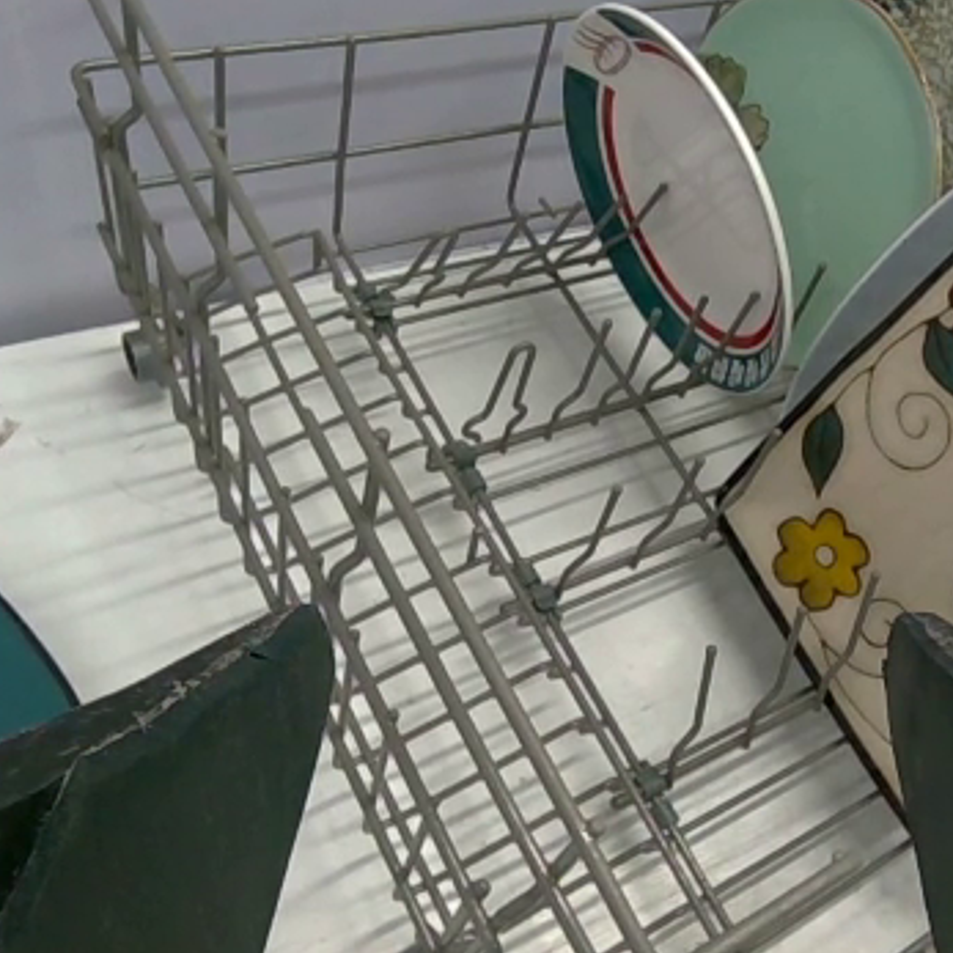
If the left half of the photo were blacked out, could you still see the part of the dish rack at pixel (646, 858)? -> Yes.
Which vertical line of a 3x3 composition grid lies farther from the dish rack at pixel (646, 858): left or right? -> Left.
